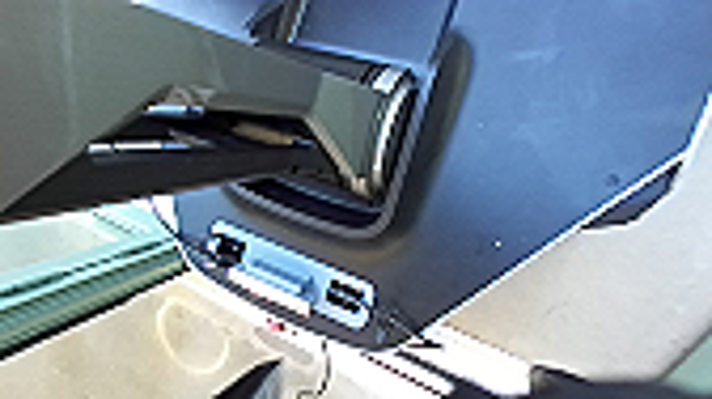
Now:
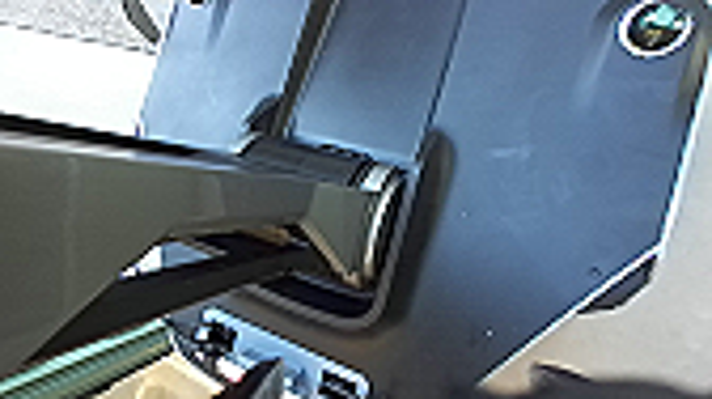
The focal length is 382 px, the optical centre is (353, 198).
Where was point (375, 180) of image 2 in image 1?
[387, 80]
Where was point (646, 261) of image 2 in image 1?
[671, 167]
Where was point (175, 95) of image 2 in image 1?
out of view
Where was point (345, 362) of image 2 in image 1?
[356, 273]
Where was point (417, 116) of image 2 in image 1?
[434, 16]
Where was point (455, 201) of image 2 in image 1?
[470, 109]
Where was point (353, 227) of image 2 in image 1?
[363, 129]
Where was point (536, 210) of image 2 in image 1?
[555, 117]
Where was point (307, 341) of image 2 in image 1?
[314, 252]
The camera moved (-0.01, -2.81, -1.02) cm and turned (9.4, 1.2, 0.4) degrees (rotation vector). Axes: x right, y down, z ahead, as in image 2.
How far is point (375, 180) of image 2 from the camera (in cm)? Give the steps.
In image 1: (387, 80)
Lens distortion: small
Without the rotation = (387, 80) rotated by (-9.4, -1.2, -0.4) degrees = (377, 146)
Shift in y = 146 - 180 = -34 px
Pixels from centre = 146 - 198 = -52 px
Depth = (focal length * move down - pixels from centre * move ahead) / shift = (382 * (-2.81) - (-52) * (-1.02)) / (-34) = (-1073.42 - 53.04) / (-34) = -1126.46 / (-34) = 33.1 cm
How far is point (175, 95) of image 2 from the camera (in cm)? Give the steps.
In image 1: out of view, so can't triangulate
Estimated depth ~ 53.7 cm
